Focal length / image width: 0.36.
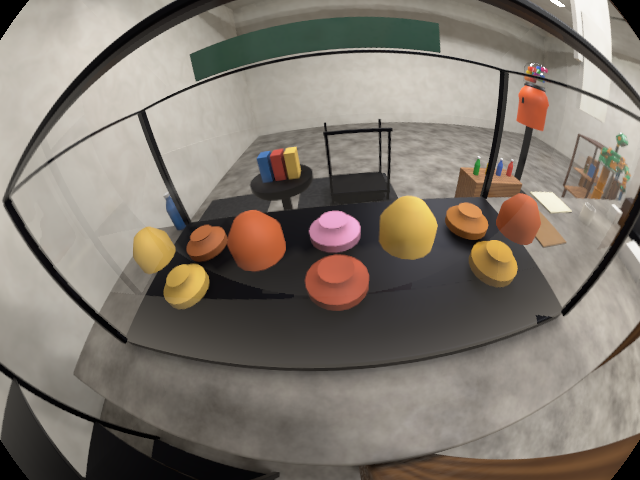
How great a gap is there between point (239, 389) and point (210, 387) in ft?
0.30

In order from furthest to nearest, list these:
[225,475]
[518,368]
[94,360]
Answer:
1. [225,475]
2. [94,360]
3. [518,368]

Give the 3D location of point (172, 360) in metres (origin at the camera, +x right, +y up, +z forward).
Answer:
(-0.469, -0.383, 0.545)

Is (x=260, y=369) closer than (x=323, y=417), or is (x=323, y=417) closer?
(x=323, y=417)

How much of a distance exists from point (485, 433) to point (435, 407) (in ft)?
0.54

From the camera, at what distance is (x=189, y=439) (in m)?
0.36

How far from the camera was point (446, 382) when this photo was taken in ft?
1.41

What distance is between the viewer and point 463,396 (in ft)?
1.27

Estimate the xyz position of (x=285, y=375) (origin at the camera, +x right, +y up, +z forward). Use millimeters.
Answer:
(-89, -350, 512)

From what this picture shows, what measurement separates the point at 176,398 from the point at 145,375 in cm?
16.5

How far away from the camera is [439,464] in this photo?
0.23 m

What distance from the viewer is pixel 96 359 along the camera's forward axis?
0.51 m

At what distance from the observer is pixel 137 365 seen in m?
0.52

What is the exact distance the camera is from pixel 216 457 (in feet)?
2.88

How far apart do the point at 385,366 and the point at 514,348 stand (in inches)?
15.85

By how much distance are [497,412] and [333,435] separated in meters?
0.41

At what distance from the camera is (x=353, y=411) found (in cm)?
42.2

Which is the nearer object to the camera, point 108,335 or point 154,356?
point 154,356

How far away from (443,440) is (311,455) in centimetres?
30.4

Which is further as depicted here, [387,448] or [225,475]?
[225,475]

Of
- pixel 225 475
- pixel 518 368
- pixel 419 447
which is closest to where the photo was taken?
pixel 419 447

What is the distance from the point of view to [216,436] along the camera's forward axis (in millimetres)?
378

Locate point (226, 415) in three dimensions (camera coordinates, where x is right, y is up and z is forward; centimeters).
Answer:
(-24.0, -45.0, 42.6)
